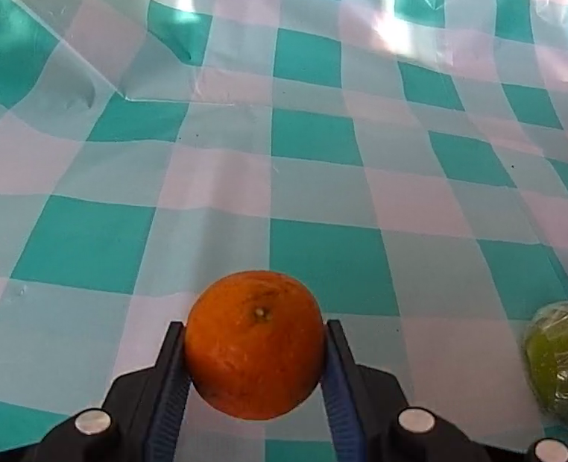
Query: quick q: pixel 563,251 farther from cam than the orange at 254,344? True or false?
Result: true
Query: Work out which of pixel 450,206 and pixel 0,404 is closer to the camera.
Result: pixel 0,404
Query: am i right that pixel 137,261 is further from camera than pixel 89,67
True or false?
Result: false
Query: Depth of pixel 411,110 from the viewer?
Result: 13.6 inches
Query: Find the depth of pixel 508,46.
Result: 16.2 inches
